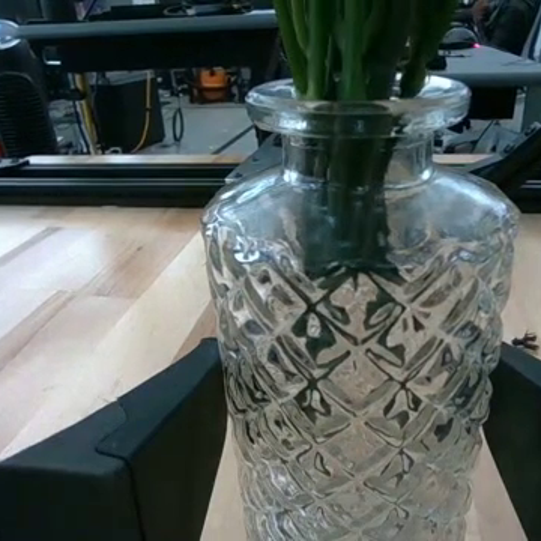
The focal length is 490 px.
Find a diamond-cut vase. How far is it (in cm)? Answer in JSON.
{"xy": [359, 314], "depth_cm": 7.2}
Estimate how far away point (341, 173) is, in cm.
7.2
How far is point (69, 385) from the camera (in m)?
0.220
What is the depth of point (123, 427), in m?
0.066
